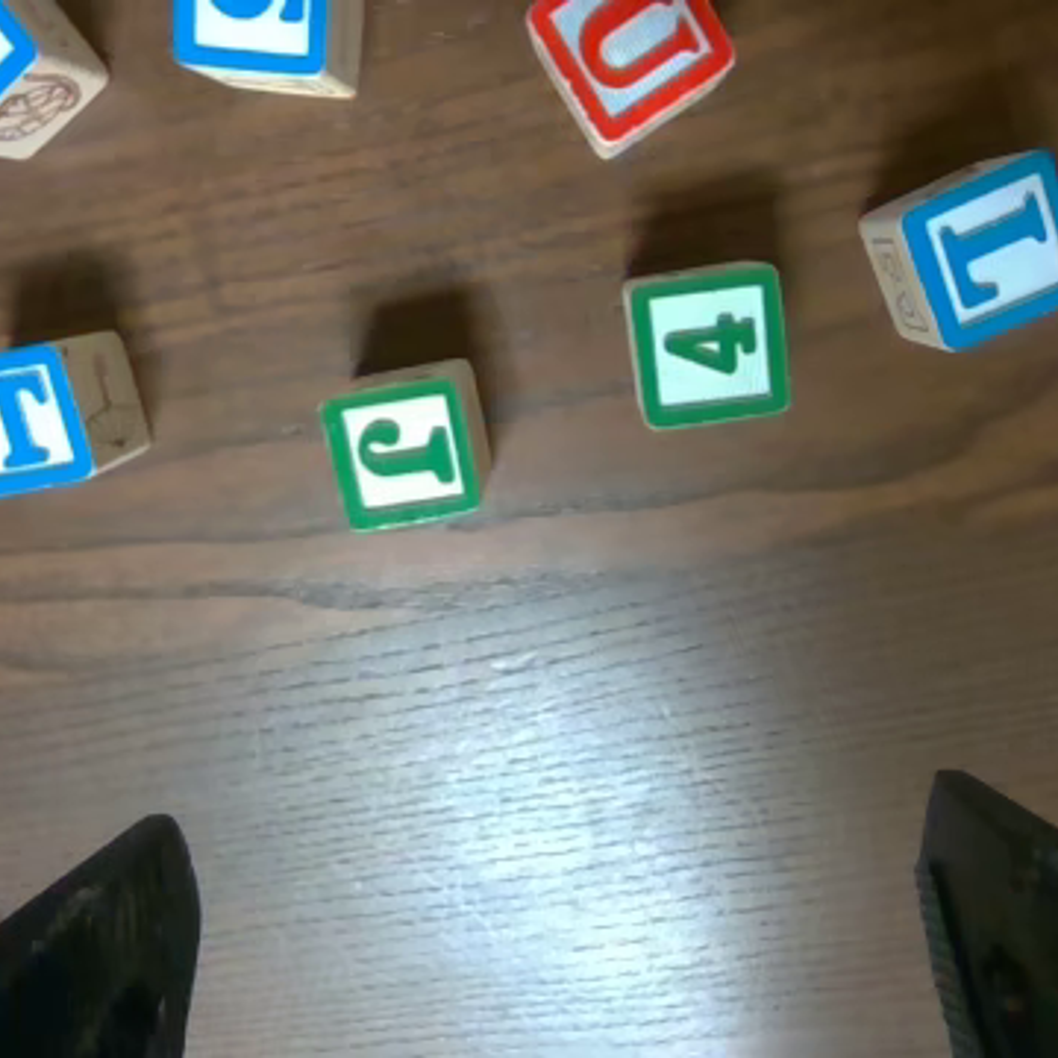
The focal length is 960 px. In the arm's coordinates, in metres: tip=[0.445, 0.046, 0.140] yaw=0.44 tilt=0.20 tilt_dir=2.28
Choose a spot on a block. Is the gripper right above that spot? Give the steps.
Block: at (971, 245)
Where the gripper would land: (564, 528)
Error right in the image ~ 0.080 m
Error up in the image ~ 0.066 m
Image right, in the arm's axes = (cos(yaw), sin(yaw)) = (cos(0.44), sin(0.44)) = (0.905, 0.426)
Image up, in the arm's axes = (-sin(yaw), cos(yaw)) = (-0.426, 0.905)
Move = error right * image right + error up * image up = 0.080 * (0.905, 0.426) + 0.066 * (-0.426, 0.905) = (0.044, 0.094) m
Target = tip + move = (0.445, 0.046) + (0.044, 0.094) = (0.489, 0.140) m
Length of the move = sqrt(0.044**2 + 0.094**2) = 0.104 m
Lined up (within 0.02 m)? 0.104 >= 0.02, so no
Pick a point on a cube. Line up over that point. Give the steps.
Cube: at (45, 412)
Where the gripper would land: (564, 528)
Error right in the image ~ -0.111 m
Error up in the image ~ 0.032 m
Image right, in the arm's axes = (cos(yaw), sin(yaw)) = (cos(0.44), sin(0.44)) = (0.905, 0.426)
Image up, in the arm's axes = (-sin(yaw), cos(yaw)) = (-0.426, 0.905)
Move = error right * image right + error up * image up = -0.111 * (0.905, 0.426) + 0.032 * (-0.426, 0.905) = (-0.114, -0.018) m
Target = tip + move = (0.445, 0.046) + (-0.114, -0.018) = (0.331, 0.028) m
Length of the move = sqrt((-0.114)**2 + (-0.018)**2) = 0.115 m
Lined up to begin with (within 0.02 m)? 0.115 >= 0.02, so no
